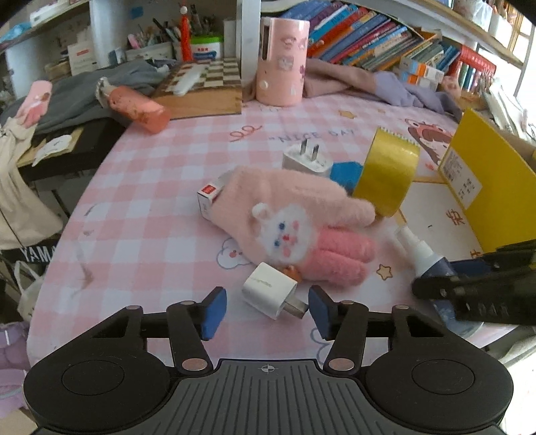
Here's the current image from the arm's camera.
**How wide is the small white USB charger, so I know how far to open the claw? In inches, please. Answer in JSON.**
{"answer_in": 1.2}

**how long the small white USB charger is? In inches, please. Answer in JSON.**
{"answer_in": 1.7}

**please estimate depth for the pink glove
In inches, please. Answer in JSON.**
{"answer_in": 6.8}

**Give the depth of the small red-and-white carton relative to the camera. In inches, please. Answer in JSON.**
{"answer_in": 8.0}

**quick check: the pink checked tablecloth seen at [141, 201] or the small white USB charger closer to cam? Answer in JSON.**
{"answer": "small white USB charger"}

